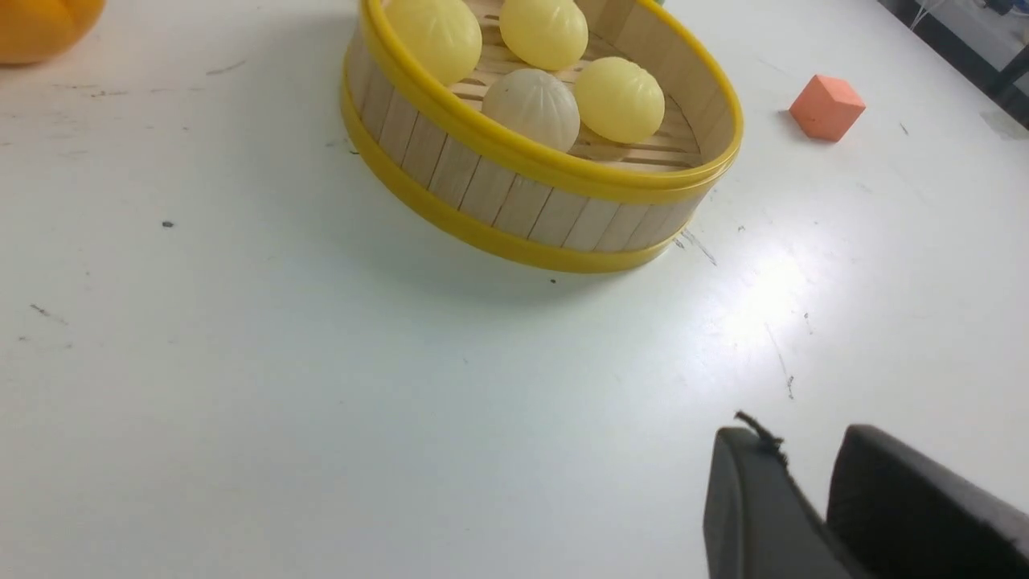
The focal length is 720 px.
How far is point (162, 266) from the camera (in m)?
0.295
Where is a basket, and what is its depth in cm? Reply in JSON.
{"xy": [584, 210], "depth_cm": 35.0}
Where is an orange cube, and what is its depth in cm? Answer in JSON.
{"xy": [826, 109], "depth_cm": 57.1}
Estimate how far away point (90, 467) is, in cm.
23.8
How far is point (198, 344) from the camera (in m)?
0.279
